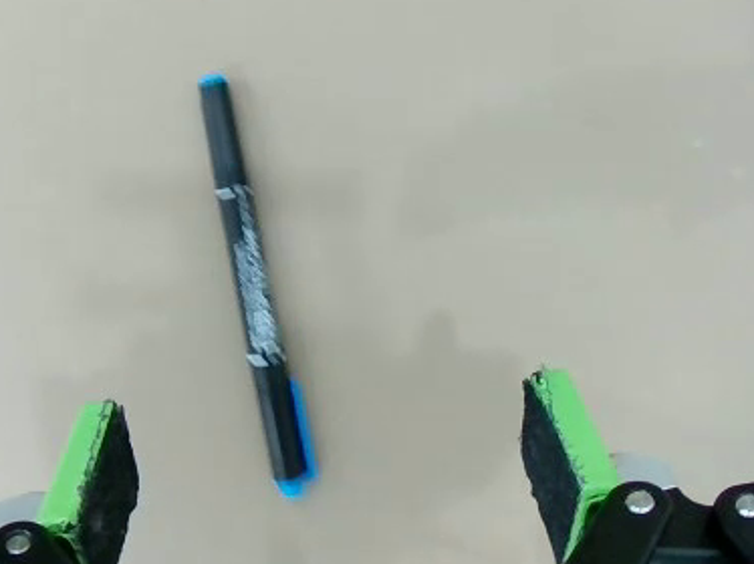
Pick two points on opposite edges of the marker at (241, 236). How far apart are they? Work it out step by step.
Real size ≈ 13.4 cm
Opposite edges: (206, 78), (300, 494)
Size in pixels = √((300 − 206)² + (494 − 78)²) = 426 px
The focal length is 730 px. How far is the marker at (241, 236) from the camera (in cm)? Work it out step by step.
Distance from the camera = focal length × real size / size in pixels = 730 × 13.4 / 426 = 23.0 cm
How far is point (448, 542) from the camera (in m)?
0.226
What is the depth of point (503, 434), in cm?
22.2
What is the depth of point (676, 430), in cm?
21.5
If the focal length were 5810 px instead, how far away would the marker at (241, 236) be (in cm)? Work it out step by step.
Distance from the camera = focal length × real size / size in pixels = 5810 × 13.4 / 426 = 182.8 cm
